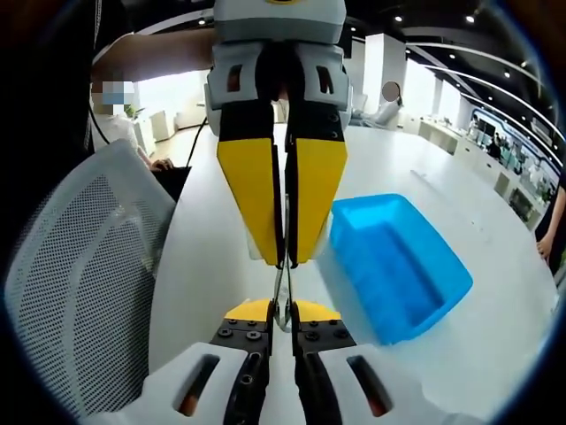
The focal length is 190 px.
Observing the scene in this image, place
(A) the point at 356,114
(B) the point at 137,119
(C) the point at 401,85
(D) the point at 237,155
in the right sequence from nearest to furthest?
(D) the point at 237,155
(A) the point at 356,114
(B) the point at 137,119
(C) the point at 401,85

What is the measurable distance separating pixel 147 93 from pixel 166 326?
16.685 feet

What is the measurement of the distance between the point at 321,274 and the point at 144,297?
224 millimetres

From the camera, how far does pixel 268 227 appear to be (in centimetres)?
6.5

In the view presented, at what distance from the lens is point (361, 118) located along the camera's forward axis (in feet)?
6.020

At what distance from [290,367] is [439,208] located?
1.297 feet

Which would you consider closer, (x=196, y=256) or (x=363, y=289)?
(x=363, y=289)

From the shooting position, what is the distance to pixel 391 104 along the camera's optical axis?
5.116ft

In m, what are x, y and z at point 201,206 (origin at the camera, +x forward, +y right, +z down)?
(0.288, -0.138, -0.017)

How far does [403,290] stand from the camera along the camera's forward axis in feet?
0.562

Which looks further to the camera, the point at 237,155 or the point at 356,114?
the point at 356,114

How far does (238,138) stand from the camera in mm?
65

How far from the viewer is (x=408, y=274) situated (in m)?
0.188

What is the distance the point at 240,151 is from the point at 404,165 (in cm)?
54.6

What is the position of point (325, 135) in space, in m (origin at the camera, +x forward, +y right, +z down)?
(0.068, 0.016, -0.032)

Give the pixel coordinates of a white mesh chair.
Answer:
(80, 291)

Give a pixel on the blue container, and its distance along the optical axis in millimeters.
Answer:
[401, 266], 197 millimeters

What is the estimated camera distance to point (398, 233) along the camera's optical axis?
235 millimetres

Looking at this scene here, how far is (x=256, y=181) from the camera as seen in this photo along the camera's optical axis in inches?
2.55
